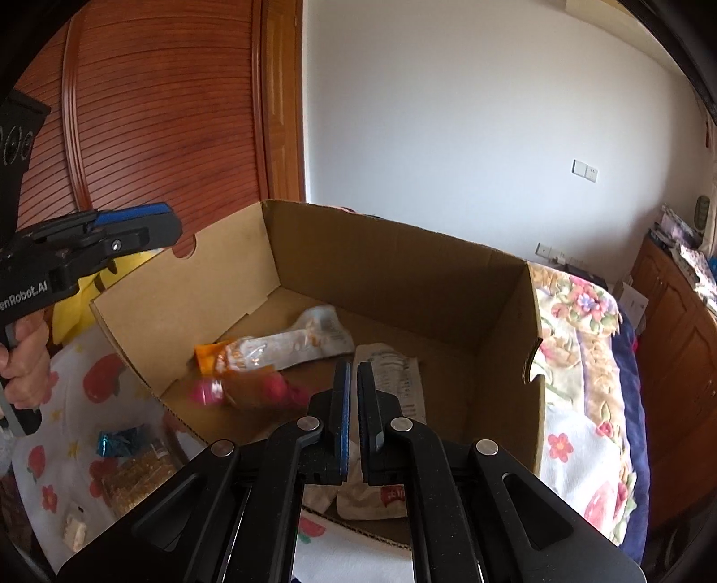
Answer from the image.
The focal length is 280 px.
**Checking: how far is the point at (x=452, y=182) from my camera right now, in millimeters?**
1575mm

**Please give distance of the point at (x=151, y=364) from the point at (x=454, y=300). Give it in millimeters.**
308mm

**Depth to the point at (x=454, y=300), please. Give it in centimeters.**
26.5cm

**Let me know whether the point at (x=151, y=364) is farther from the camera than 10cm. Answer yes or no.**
yes

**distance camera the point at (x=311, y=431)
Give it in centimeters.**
7.3cm

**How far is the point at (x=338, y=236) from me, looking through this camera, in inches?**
11.4in

